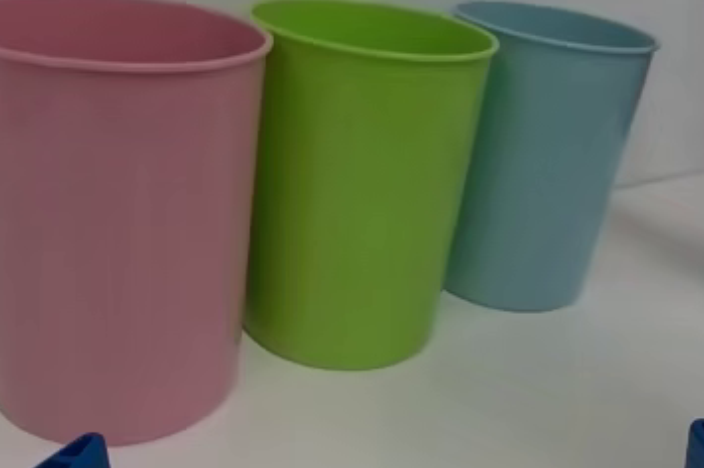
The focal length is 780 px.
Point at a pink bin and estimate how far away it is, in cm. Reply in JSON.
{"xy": [110, 189], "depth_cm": 37.2}
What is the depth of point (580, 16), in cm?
66.0
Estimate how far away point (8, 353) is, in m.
0.419
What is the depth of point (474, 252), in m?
0.620
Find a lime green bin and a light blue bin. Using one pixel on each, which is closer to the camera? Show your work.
Lime green bin: pixel (363, 143), depth ~ 46.4 cm
Light blue bin: pixel (558, 110), depth ~ 55.6 cm
Depths: 46.4 < 55.6
Answer: lime green bin
